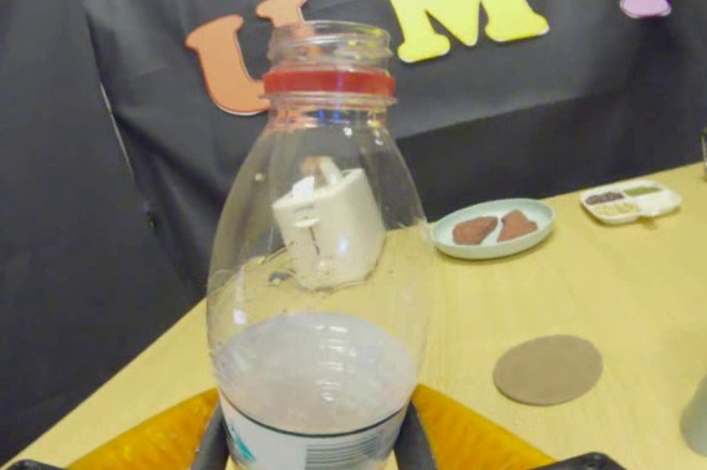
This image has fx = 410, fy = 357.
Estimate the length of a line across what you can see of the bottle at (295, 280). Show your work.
Actual size ~ 5.3 cm
Opposite edges: (210, 278), (431, 284)
Size in pixels = sqrt((431 - 210)**2 + (284 - 278)**2) = 221 px
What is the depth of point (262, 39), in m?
0.785
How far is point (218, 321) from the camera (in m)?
0.097
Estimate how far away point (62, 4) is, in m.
0.786
